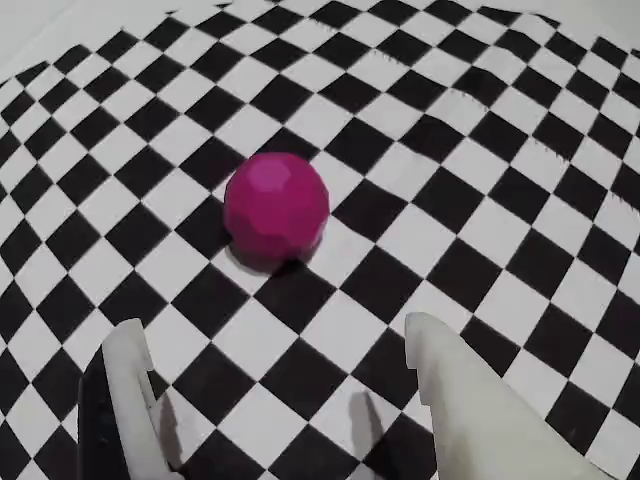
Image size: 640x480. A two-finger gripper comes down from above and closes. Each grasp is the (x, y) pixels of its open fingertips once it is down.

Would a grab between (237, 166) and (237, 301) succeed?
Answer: Yes

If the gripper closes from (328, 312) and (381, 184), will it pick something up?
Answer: No

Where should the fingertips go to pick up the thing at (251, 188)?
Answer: [[198, 243], [361, 210]]

